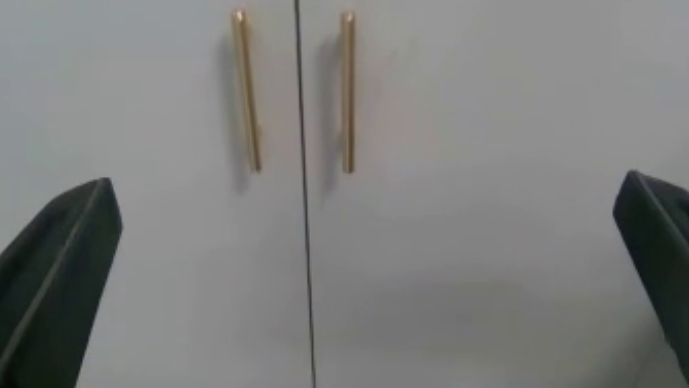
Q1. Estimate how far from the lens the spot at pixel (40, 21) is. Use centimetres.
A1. 50.1 cm

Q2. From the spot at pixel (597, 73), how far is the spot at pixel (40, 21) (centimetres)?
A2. 43.5 cm

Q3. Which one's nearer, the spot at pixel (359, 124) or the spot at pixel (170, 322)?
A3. the spot at pixel (359, 124)

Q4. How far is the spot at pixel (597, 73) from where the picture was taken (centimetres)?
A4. 54.3 cm

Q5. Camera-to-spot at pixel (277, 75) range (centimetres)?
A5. 53.7 cm

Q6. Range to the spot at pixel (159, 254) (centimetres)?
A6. 66.8 cm

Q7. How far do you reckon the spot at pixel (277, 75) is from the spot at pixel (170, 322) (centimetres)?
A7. 34.2 cm

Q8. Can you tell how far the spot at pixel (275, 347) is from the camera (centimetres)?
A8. 77.2 cm

